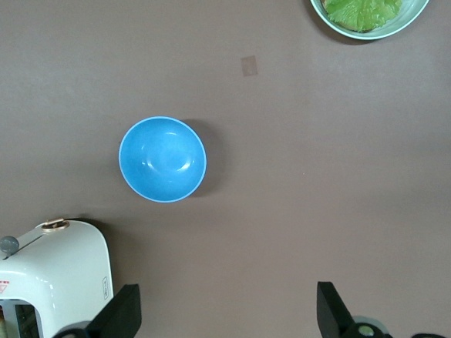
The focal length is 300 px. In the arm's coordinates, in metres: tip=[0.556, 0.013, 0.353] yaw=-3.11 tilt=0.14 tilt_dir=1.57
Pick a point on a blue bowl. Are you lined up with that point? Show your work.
Blue bowl: at (162, 156)
Spot straight below the gripper: (243, 165)
Offset right in the picture: about -0.136 m
Offset up in the picture: about 0.019 m
Picture right, in the arm's axes = (cos(yaw), sin(yaw)) = (cos(-3.11), sin(-3.11)) = (-1.000, -0.032)
Picture up, in the arm's axes = (-sin(yaw), cos(yaw)) = (0.032, -1.000)
Move = offset right * picture right + offset up * picture up = -0.136 * (-1.000, -0.032) + 0.019 * (0.032, -1.000) = (0.137, -0.015) m
Goal = tip + move = (0.556, 0.013) + (0.137, -0.015) = (0.693, -0.002) m
Distance to move = sqrt(0.137^2 + (-0.015)^2) = 0.138 m
Lined up (within 0.02 m)? 0.138 >= 0.02, so no
